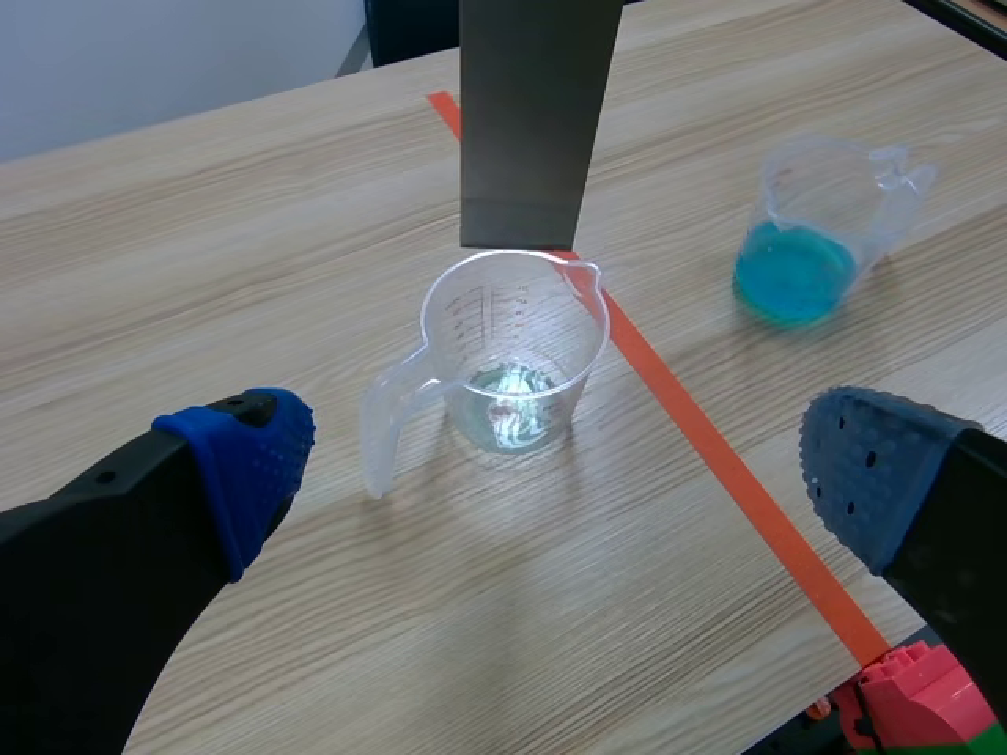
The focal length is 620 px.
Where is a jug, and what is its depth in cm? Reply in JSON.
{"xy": [512, 321], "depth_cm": 36.7}
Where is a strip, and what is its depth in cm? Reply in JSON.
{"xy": [841, 612], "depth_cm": 31.7}
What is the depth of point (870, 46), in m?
0.616
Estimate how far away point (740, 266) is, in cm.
42.5
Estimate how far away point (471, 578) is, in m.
0.325
